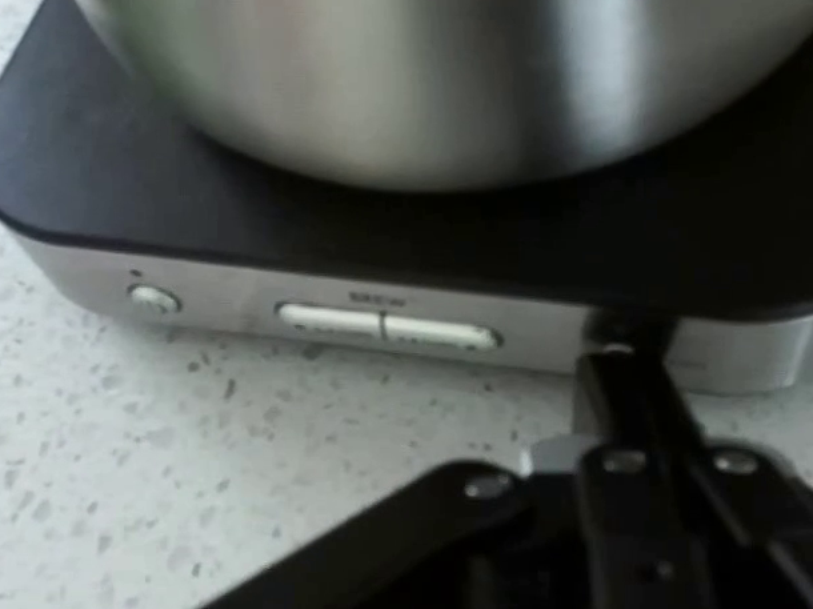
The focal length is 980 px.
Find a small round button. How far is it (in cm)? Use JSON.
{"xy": [151, 297], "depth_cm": 18.2}
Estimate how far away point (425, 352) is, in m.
0.18
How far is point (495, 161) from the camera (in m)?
0.15
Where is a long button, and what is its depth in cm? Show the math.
Location: (407, 331)
Edge pixels: (385, 326), (500, 339)
Apparent size = sqrt((500 - 385)^2 + (339 - 326)^2) = 116 px
Physical size: about 2.0 cm
Depth = focal length * physical size / apparent size = 980 * 2.0 / 116 = 16.9 cm
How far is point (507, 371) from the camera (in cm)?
19.2
